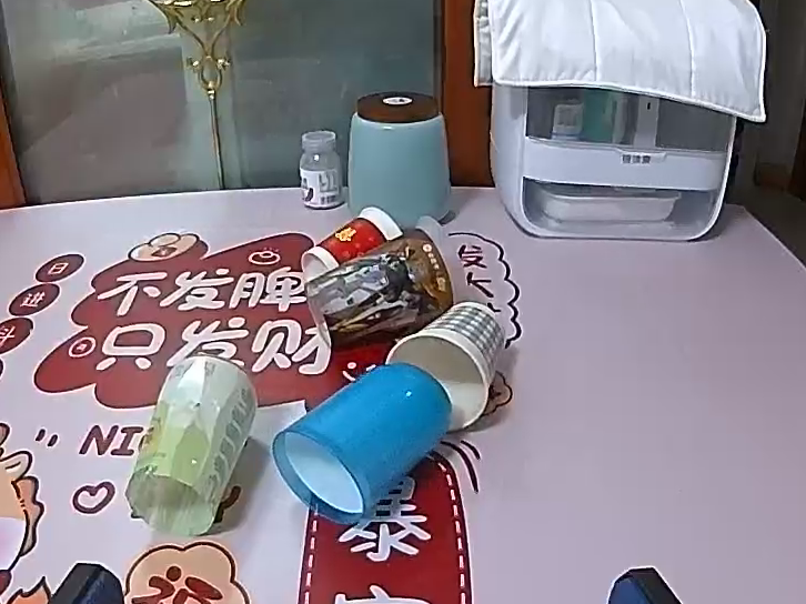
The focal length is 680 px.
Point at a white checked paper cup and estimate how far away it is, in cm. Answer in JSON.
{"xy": [461, 345], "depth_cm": 45.3}
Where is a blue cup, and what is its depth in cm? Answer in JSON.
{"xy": [344, 456], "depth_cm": 38.0}
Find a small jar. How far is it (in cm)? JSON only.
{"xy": [320, 165], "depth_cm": 75.6}
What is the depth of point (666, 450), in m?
0.455
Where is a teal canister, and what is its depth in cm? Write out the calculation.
Pixel: (400, 170)
Endpoints: (349, 160), (447, 160)
Apparent size = 447 - 349 = 98 px
Real size ≈ 10.5 cm
Distance from the camera = focal length × real size / apparent size = 680 × 10.5 / 98 = 72.9 cm
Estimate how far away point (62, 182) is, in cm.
89.5
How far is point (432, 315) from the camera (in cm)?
54.5
